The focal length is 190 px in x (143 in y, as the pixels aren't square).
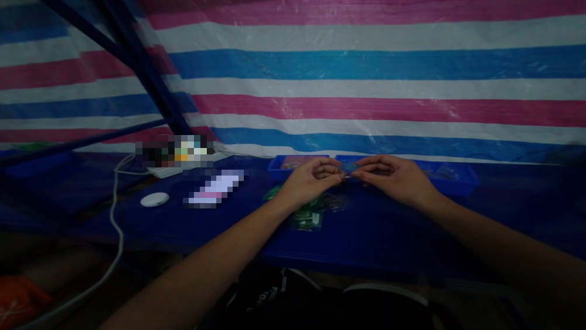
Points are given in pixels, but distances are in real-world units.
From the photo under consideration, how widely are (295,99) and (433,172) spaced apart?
16.34 inches

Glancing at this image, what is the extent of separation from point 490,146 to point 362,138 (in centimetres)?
35.1

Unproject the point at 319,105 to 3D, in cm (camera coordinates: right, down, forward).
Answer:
(7.4, -21.3, 52.3)

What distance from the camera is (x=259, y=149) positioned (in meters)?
0.68

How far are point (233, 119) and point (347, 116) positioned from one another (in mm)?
360

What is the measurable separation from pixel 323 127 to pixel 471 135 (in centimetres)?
41.0

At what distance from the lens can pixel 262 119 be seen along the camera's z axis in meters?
0.60

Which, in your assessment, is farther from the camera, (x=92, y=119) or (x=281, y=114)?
(x=92, y=119)

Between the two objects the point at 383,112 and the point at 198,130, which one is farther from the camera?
the point at 198,130

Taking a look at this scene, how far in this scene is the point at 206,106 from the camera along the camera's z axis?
0.64 meters

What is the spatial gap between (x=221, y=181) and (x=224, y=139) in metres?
0.28

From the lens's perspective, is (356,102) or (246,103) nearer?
(356,102)

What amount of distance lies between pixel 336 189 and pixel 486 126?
0.48 meters

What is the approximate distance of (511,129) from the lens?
1.496 feet

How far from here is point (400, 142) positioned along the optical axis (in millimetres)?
540

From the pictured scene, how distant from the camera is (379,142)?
1.792ft

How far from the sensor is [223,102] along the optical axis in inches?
23.98

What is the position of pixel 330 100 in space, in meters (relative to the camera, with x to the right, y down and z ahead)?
(0.103, -0.227, 0.511)

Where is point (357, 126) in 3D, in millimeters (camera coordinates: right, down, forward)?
(187, -146, 534)

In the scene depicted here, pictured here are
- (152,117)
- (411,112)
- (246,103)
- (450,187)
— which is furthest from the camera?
(152,117)

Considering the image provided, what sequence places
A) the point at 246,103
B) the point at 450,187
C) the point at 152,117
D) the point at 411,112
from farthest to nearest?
1. the point at 152,117
2. the point at 246,103
3. the point at 411,112
4. the point at 450,187

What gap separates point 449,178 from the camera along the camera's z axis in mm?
381

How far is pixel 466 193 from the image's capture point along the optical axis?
0.34 meters
